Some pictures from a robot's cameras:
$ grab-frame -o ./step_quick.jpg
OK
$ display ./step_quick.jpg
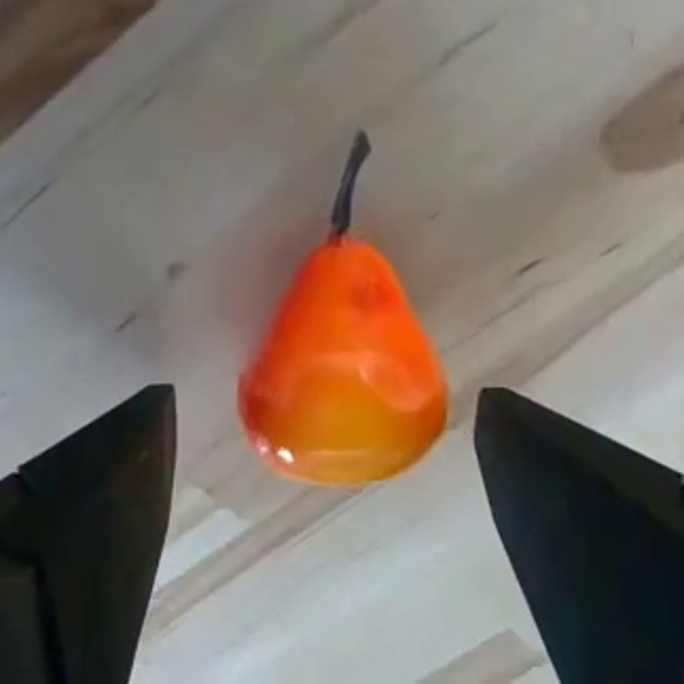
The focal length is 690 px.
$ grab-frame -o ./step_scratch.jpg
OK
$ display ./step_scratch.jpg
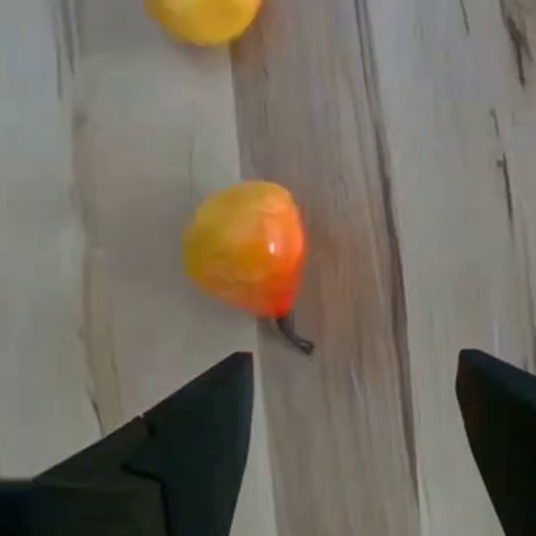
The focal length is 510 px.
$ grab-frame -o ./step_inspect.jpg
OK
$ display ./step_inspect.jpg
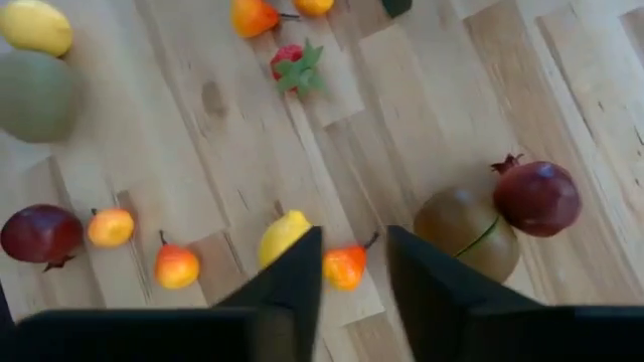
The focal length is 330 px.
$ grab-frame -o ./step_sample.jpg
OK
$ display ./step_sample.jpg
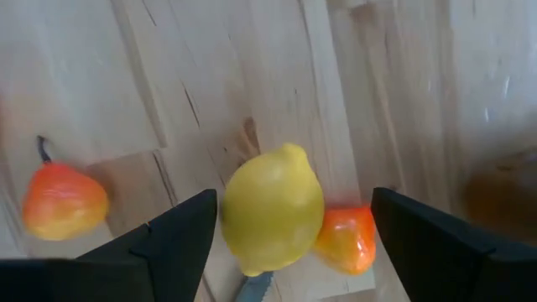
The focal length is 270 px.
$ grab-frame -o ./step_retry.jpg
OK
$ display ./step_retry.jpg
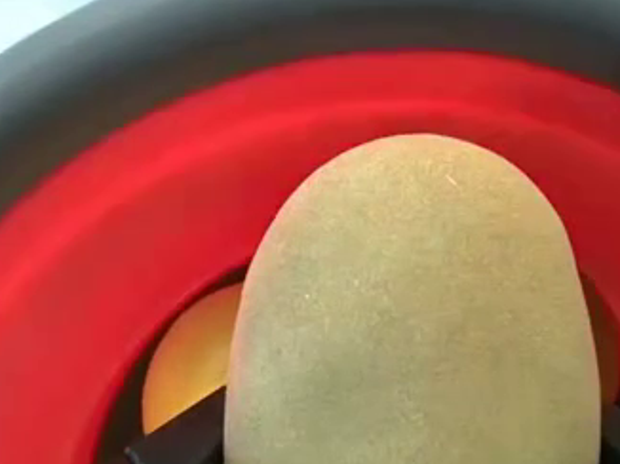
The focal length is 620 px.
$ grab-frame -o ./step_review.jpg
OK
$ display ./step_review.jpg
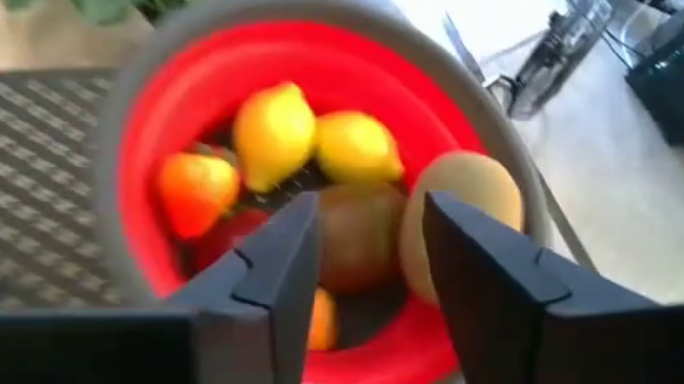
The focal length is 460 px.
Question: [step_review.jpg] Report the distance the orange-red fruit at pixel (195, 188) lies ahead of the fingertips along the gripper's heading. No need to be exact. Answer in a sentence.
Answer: That'd be 78 millimetres.

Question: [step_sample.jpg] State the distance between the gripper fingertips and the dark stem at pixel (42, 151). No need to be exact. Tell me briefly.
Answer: Around 132 millimetres, I'd say.

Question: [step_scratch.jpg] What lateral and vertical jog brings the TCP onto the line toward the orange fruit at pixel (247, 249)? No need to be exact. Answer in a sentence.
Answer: Slide 27 millimetres left and 21 millimetres up.

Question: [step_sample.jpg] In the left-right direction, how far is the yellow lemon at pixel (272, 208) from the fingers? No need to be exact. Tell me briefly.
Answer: 11 millimetres left, roughly.

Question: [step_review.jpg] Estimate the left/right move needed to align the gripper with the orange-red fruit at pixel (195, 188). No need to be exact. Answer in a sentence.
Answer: That's 70 millimetres left.

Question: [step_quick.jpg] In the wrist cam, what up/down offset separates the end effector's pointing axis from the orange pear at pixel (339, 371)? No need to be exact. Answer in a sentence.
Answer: Nudge it 14 millimetres up.

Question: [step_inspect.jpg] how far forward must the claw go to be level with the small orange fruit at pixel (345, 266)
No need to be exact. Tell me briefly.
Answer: Roughly 91 millimetres.

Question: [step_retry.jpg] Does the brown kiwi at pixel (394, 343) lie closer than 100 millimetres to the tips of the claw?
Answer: yes

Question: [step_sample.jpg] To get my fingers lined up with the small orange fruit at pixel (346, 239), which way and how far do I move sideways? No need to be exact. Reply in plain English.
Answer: Roughly 21 millimetres right for the small orange fruit at pixel (346, 239).

